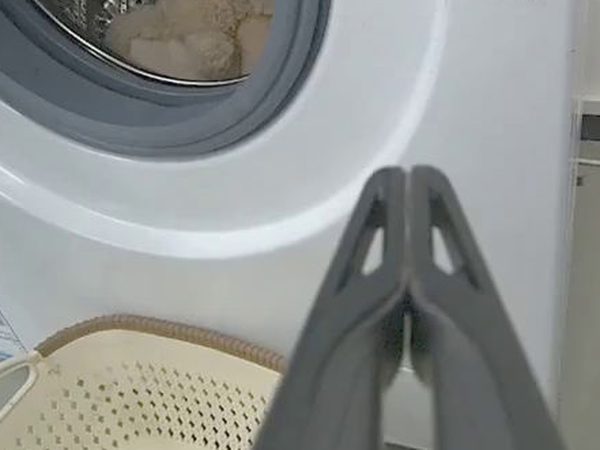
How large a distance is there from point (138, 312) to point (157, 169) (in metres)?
0.162

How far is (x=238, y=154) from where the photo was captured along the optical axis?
1.545 feet

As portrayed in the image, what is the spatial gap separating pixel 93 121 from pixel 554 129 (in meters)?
0.334

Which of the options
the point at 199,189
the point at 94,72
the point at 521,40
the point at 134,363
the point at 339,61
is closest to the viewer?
the point at 521,40

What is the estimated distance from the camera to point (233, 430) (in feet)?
2.075

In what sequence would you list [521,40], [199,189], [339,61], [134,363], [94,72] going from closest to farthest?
[521,40]
[339,61]
[199,189]
[94,72]
[134,363]

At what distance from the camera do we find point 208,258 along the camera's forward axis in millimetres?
527

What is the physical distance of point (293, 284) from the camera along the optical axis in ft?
1.664

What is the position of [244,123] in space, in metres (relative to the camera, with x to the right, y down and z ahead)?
(-0.037, -0.068, 0.447)

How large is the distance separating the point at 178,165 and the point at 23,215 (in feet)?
0.541

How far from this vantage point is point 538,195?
37.0 centimetres

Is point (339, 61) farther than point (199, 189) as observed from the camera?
No

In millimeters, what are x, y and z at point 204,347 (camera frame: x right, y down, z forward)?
(-78, 100, 587)

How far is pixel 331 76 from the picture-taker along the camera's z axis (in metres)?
0.398

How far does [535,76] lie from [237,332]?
0.348 m

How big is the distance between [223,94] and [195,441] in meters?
0.342

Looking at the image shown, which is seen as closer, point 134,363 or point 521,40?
point 521,40

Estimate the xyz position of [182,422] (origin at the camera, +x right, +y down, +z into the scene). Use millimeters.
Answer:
(-107, 181, 665)

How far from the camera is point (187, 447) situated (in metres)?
0.677

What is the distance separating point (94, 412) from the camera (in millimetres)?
658

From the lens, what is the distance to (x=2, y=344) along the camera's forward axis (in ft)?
2.508

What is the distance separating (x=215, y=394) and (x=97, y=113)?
264mm
